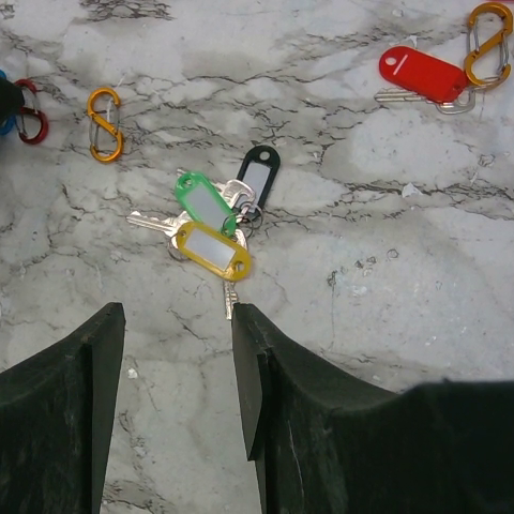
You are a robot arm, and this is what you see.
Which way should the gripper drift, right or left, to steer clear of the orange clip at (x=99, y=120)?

Right.

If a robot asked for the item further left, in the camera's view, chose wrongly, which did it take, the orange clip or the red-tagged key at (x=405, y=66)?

The red-tagged key.

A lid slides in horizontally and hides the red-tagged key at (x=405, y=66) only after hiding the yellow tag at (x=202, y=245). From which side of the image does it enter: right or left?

Left.

